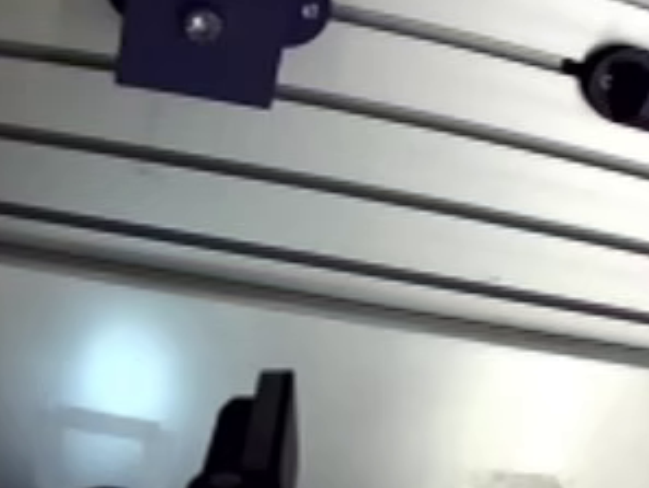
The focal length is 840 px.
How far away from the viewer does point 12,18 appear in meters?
0.429

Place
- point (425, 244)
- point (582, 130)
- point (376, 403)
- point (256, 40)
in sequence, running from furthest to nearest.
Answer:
point (376, 403), point (425, 244), point (582, 130), point (256, 40)

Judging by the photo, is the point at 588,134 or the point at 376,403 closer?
the point at 588,134

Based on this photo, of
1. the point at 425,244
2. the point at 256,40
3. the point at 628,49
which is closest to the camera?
the point at 256,40

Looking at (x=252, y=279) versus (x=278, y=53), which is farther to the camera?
(x=252, y=279)

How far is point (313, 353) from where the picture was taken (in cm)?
52.6

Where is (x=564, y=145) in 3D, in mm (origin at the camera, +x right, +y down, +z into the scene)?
(141, -59, 480)

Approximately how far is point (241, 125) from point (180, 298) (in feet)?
0.373

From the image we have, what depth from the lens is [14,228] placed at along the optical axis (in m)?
0.492

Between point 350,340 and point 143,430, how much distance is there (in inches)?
6.16

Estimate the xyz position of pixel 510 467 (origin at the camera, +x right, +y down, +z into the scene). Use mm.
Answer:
(134, 160, 580)

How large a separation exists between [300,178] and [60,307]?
0.555 feet

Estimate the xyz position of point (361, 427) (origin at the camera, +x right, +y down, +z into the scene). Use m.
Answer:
(0.025, 0.124, 0.558)

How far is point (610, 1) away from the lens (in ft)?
1.418

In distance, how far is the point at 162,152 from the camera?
47.6cm

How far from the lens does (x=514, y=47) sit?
0.452 meters

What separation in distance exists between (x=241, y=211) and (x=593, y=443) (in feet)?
0.993

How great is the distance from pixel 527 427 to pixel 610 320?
0.315 feet

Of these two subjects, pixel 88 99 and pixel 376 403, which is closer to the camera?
pixel 88 99

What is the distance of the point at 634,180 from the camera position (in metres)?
0.484

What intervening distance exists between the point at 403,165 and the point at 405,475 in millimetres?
233

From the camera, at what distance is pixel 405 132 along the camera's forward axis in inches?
18.48

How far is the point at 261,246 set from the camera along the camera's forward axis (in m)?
0.506
